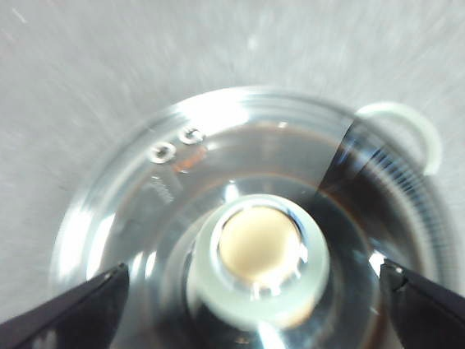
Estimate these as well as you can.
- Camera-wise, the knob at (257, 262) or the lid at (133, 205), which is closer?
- That would be the knob.
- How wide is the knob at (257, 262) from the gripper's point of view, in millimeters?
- 71 mm, roughly.
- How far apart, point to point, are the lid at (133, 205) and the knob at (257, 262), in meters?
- 0.120 m
